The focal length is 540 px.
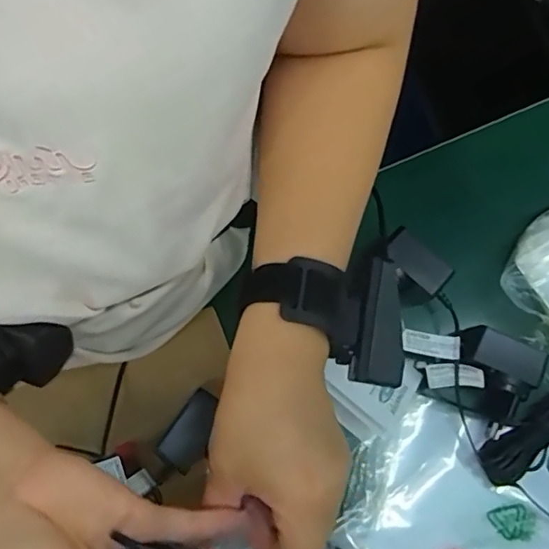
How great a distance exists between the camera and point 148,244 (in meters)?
0.245

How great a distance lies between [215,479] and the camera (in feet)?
0.865

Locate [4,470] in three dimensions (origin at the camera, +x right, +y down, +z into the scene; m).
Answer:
(-0.121, 0.087, 0.235)

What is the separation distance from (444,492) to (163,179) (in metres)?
0.348

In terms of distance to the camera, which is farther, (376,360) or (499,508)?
(499,508)

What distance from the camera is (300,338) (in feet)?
0.868

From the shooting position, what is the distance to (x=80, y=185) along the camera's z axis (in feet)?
0.626

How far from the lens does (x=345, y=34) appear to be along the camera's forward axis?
0.289 m

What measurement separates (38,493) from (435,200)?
414 mm

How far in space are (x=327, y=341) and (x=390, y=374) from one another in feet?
0.132

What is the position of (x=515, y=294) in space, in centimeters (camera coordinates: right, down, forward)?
(19.7, 1.6, 44.3)

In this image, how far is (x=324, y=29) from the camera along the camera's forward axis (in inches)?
11.36

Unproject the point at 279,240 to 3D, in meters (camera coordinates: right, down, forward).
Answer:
(0.003, -0.020, 0.312)

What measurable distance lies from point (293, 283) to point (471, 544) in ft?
0.936

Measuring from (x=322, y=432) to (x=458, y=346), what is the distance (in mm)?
211

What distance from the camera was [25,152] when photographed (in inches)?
6.85

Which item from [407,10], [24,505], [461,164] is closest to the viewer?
[24,505]

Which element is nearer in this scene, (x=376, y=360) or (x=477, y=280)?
(x=376, y=360)

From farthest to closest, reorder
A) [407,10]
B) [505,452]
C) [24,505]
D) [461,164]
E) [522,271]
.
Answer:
1. [461,164]
2. [522,271]
3. [505,452]
4. [407,10]
5. [24,505]

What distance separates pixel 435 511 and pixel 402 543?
3.6 centimetres

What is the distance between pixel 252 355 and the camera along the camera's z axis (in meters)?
0.265

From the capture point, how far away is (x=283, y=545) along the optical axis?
0.238 m

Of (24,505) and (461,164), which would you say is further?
(461,164)
